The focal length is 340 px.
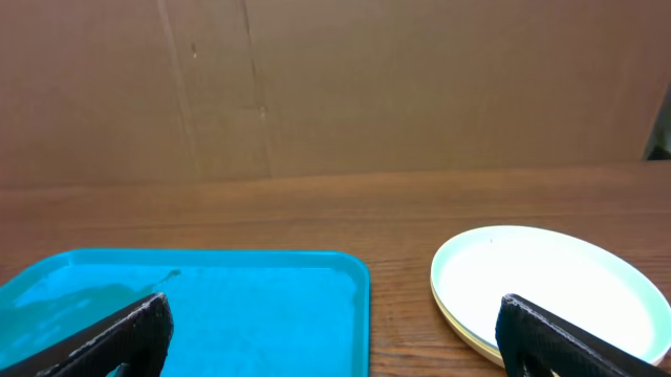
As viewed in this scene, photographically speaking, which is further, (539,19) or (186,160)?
(186,160)

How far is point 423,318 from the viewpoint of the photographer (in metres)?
0.32

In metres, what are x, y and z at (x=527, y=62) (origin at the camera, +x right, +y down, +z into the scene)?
(0.313, -0.200, 0.540)

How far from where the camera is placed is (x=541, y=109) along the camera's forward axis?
0.57 meters

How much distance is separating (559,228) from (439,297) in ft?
0.76

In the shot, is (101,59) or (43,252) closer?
(43,252)

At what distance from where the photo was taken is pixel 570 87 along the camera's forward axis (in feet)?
1.81

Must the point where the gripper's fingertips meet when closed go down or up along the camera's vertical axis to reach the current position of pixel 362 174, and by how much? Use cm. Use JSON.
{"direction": "up", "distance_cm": 5.8}

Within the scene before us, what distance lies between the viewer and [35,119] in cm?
64.5

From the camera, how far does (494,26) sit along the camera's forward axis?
0.52 meters

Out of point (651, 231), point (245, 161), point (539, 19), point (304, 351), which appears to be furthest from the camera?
point (245, 161)

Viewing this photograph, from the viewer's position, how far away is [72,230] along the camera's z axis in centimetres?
52.0

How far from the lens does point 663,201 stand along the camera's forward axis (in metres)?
0.47

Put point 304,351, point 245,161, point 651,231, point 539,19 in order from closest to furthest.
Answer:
1. point 304,351
2. point 651,231
3. point 539,19
4. point 245,161

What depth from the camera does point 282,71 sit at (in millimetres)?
574

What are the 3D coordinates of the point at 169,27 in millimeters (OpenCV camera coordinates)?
(-270, -264, 558)

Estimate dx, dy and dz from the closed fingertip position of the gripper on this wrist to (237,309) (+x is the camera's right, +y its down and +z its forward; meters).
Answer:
(-0.096, 0.089, 0.247)

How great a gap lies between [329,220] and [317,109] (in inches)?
8.44

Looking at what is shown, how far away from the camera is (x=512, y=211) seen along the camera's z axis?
0.47 meters

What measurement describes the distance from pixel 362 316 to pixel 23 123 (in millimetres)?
748

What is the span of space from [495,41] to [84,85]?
2.333 feet

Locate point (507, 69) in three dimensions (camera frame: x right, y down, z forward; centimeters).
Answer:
(28.4, -19.0, 54.6)

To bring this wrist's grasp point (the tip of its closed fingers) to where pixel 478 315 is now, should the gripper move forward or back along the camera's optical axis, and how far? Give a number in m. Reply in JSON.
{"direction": "forward", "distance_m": 0.213}

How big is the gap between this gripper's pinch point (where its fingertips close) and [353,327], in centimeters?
23.5

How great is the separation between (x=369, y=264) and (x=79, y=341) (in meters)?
0.35

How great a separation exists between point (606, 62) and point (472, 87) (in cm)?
20.5

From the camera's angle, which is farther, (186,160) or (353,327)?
(186,160)
